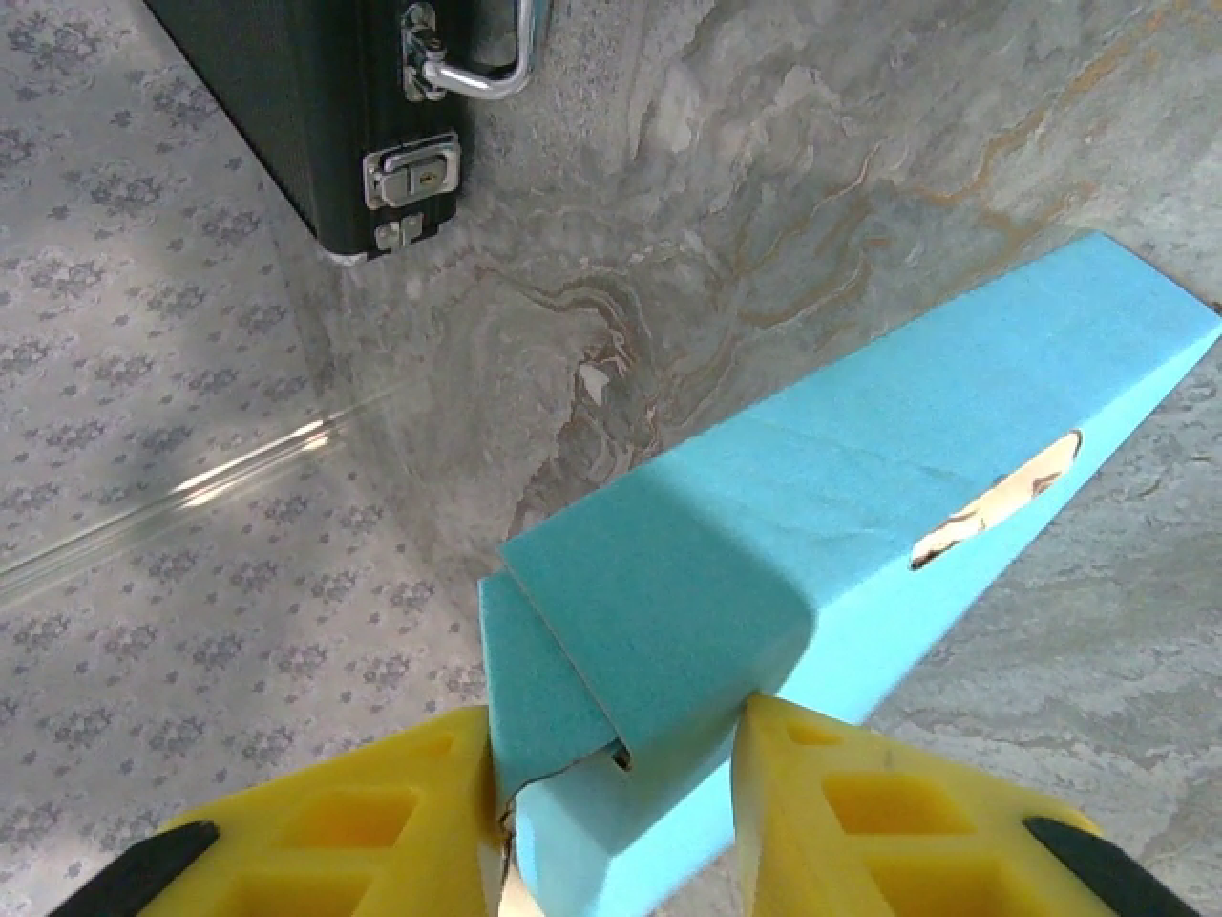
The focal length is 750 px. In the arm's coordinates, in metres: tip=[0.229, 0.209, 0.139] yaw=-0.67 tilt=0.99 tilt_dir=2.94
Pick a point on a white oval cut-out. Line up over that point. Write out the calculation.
White oval cut-out: at (993, 501)
Going straight down, the gripper lands at: (622, 741)
Offset right in the picture ≈ 0.007 m
Offset up in the picture ≈ 0.006 m
Picture right, in the arm's axes = (cos(yaw), sin(yaw)) = (cos(-0.67), sin(-0.67)) = (0.784, -0.621)
Picture up, in the arm's axes = (-sin(yaw), cos(yaw)) = (0.621, 0.784)
Move = offset right × picture right + offset up × picture up = 0.007 × (0.784, -0.621) + 0.006 × (0.621, 0.784) = (0.009, 0.000) m
Goal = tip + move = (0.229, 0.209) + (0.009, 0.000) = (0.238, 0.209) m
Length of the move = √(0.009² + 0.000²) = 0.009 m
Lined up to begin with (within 0.02 m)? 0.009 < 0.02, so yes
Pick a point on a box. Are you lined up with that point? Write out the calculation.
Box: at (821, 516)
Going straight down, the gripper lands at: (622, 741)
Offset right in the picture ≈ -0.004 m
Offset up in the picture ≈ 0.013 m
Picture right, in the arm's axes = (cos(yaw), sin(yaw)) = (cos(-0.67), sin(-0.67)) = (0.784, -0.621)
Picture up, in the arm's axes = (-sin(yaw), cos(yaw)) = (0.621, 0.784)
Move = offset right × picture right + offset up × picture up = -0.004 × (0.784, -0.621) + 0.013 × (0.621, 0.784) = (0.005, 0.013) m
Goal = tip + move = (0.229, 0.209) + (0.005, 0.013) = (0.234, 0.222) m
Length of the move = √(0.005² + 0.013²) = 0.014 m
Lined up (within 0.02 m)? 0.014 < 0.02, so yes
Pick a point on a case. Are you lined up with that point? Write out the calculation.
Case: at (325, 96)
Going straight down, the gripper lands at: (622, 741)
Offset right in the picture ≈ -0.236 m
Offset up in the picture ≈ -0.005 m (measured parallel to the ground, though from here the point appears above the landing spot)
Picture right, in the arm's axes = (cos(yaw), sin(yaw)) = (cos(-0.67), sin(-0.67)) = (0.784, -0.621)
Picture up, in the arm's axes = (-sin(yaw), cos(yaw)) = (0.621, 0.784)
Move = offset right × picture right + offset up × picture up = -0.236 × (0.784, -0.621) + (-0.005) × (0.621, 0.784) = (-0.188, 0.143) m
Goal = tip + move = (0.229, 0.209) + (-0.188, 0.143) = (0.041, 0.352) m
Length of the move = √((-0.188)² + 0.143²) = 0.236 m
Lined up (within 0.02 m)? 0.236 ≥ 0.02, so no
